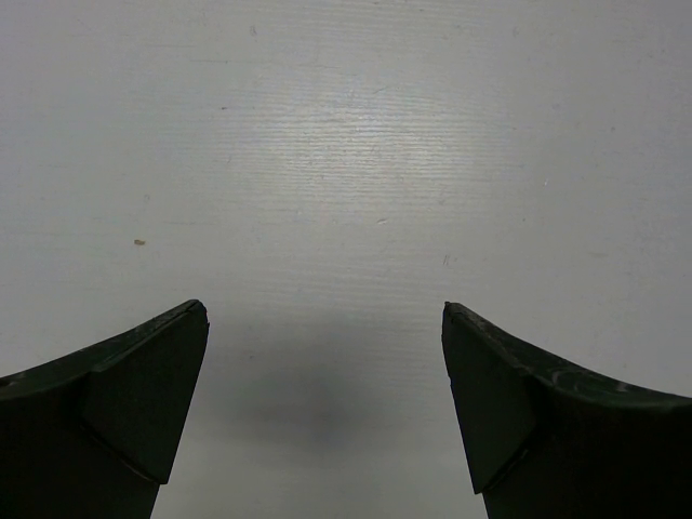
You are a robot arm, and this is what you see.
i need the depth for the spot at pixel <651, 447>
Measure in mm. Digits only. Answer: 51
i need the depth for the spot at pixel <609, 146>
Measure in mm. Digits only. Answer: 276
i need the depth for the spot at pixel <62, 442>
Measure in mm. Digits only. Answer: 73
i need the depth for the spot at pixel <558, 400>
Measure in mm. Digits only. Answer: 69
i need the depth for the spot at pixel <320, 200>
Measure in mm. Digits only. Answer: 274
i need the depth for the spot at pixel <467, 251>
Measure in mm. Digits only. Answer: 279
